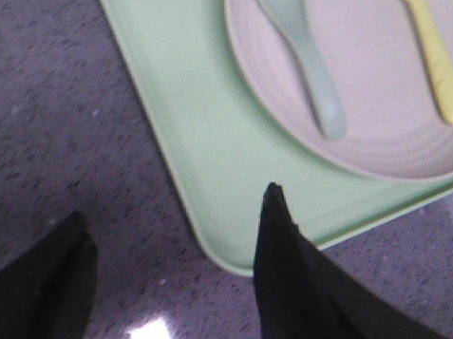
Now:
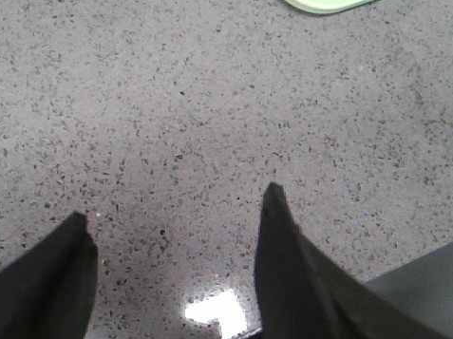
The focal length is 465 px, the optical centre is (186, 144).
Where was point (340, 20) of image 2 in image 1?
hidden
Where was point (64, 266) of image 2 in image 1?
on the gripper
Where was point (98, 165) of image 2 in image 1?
out of view
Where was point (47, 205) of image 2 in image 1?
out of view
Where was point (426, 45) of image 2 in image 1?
hidden
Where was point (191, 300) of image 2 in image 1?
out of view
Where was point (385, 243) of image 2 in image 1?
out of view
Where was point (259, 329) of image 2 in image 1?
out of view
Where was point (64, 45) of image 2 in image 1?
out of view
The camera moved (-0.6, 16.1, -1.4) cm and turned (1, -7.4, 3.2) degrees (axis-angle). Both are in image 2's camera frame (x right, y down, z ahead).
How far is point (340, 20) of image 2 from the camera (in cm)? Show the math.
Same point in image 1: hidden, so can't triangulate
Depth by eye ≈ 29.2 cm
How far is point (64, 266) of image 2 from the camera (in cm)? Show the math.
Same point in image 1: it moves with the camera, so can't triangulate
Depth by eye ≈ 9.4 cm
